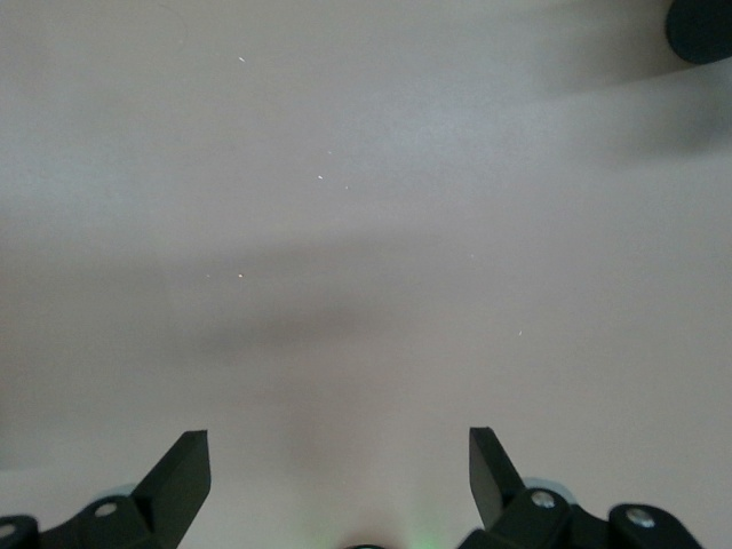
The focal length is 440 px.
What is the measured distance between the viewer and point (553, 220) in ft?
1.874

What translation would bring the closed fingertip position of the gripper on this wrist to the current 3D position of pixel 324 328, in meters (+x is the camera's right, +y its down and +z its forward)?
(-0.051, 0.013, 0.451)

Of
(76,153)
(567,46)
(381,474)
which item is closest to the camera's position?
(567,46)

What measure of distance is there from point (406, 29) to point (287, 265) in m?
0.331

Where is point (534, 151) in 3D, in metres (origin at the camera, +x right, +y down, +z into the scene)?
(0.209, -0.157, 0.555)

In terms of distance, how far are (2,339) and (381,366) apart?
0.550 m

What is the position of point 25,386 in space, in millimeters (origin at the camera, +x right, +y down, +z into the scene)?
(-510, 163, 651)

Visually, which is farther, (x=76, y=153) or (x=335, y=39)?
(x=76, y=153)

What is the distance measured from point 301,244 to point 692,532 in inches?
28.27

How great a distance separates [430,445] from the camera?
645mm

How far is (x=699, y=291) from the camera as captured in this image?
0.582m

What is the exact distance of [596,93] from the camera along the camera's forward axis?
537 millimetres

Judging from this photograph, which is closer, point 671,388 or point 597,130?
point 597,130

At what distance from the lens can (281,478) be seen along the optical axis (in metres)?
0.667

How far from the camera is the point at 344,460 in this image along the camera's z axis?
2.154ft

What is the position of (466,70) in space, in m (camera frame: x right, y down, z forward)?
(0.119, -0.252, 0.539)

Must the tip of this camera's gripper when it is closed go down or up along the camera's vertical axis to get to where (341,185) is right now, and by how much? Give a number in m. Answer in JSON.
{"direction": "up", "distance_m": 0.177}

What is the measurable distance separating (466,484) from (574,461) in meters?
0.161

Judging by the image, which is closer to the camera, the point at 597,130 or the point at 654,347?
the point at 597,130

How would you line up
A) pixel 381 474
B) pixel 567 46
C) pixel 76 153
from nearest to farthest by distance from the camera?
pixel 567 46 → pixel 76 153 → pixel 381 474

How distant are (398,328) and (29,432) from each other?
58.5 cm

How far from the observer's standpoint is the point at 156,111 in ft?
1.849

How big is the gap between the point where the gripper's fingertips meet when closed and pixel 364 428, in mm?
507

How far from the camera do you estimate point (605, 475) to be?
644mm

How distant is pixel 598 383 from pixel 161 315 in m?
0.620

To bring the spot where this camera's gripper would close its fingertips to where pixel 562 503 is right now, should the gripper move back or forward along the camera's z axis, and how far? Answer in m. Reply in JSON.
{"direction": "back", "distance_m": 0.061}

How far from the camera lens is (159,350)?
0.631 metres
